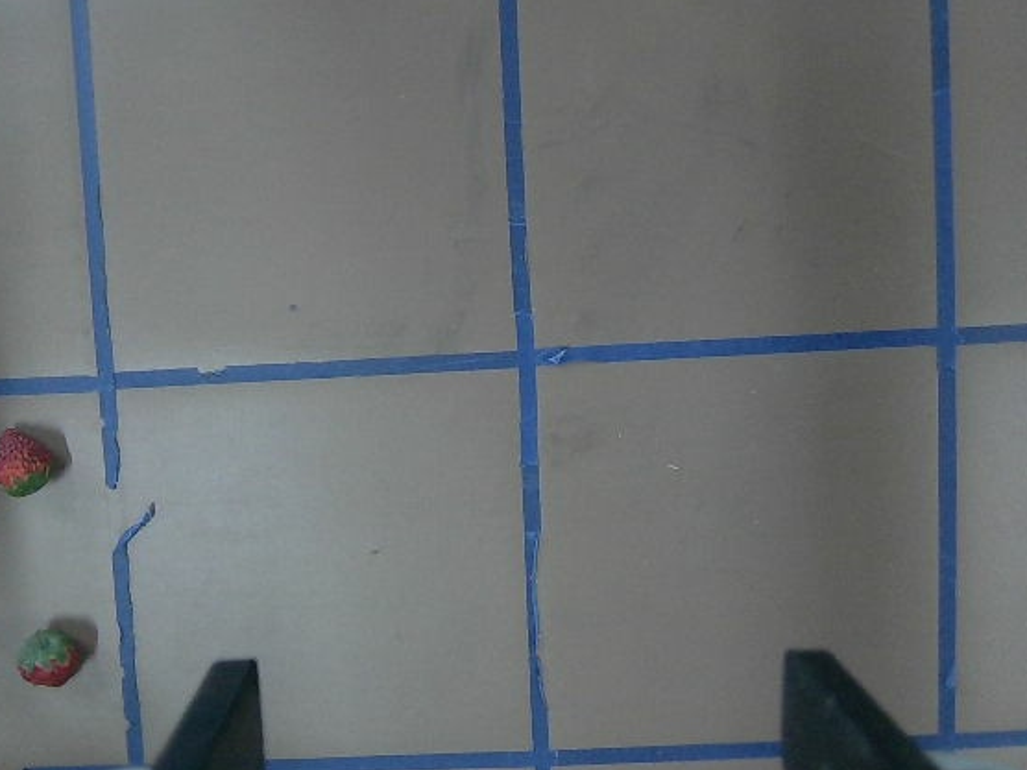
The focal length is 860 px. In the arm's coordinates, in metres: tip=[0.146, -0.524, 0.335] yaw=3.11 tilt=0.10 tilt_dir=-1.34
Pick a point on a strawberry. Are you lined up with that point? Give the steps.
Strawberry: pixel (19, 466)
Where the gripper would land: (494, 460)
Offset right in the image ≈ -0.271 m
Offset up in the image ≈ 0.002 m
Image right, in the arm's axes = (cos(yaw), sin(yaw)) = (cos(3.11), sin(3.11)) = (-1.000, 0.032)
Image up, in the arm's axes = (-sin(yaw), cos(yaw)) = (-0.032, -1.000)
Move = offset right * image right + offset up * image up = -0.271 * (-1.000, 0.032) + 0.002 * (-0.032, -1.000) = (0.271, -0.011) m
Goal = tip + move = (0.146, -0.524) + (0.271, -0.011) = (0.417, -0.535) m
Length of the move = sqrt(0.271^2 + (-0.011)^2) = 0.271 m
Lined up (within 0.02 m)? 0.271 >= 0.02, so no
